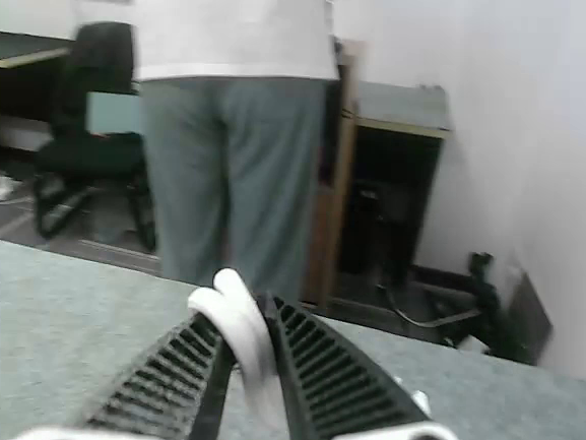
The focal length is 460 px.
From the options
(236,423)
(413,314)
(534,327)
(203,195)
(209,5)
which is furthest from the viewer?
(413,314)

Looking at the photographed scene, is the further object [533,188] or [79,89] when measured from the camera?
[79,89]

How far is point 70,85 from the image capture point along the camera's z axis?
5.699 feet

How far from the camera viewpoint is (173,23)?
72.2cm

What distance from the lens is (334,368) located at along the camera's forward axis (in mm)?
100

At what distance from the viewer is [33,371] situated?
0.477 metres

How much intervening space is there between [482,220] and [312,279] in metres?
0.627

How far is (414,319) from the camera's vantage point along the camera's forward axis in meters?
1.547

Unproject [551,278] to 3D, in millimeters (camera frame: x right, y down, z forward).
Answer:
(631, 144, 1136)

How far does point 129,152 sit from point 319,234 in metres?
0.831

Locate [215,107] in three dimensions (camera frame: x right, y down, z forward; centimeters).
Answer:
(-13.4, -19.6, 79.8)

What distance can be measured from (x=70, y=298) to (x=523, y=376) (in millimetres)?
542

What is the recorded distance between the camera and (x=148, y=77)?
776 mm

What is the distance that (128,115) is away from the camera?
1730 mm

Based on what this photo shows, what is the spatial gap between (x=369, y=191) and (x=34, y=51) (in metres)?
1.367

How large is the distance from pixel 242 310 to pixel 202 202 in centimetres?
81.0

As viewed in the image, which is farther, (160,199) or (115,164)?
(115,164)

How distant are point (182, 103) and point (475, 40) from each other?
102.2 centimetres

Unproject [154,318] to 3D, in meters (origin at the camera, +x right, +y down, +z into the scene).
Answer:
(-0.167, 0.119, 0.553)

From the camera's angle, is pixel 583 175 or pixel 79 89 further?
pixel 79 89

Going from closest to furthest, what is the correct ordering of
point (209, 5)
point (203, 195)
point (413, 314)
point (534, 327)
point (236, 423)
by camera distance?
point (236, 423) < point (209, 5) < point (203, 195) < point (534, 327) < point (413, 314)

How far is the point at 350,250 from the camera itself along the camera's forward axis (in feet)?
5.580

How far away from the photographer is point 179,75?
29.44 inches
